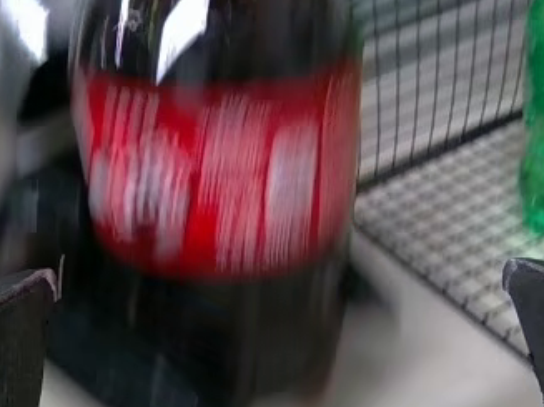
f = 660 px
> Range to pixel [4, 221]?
~15.7 cm
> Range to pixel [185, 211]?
~12.6 cm
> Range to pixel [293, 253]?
~13.6 cm
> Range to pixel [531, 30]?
~27.5 cm
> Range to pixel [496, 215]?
~33.3 cm
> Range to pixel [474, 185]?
~35.6 cm
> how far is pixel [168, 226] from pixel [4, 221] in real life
~5.4 cm
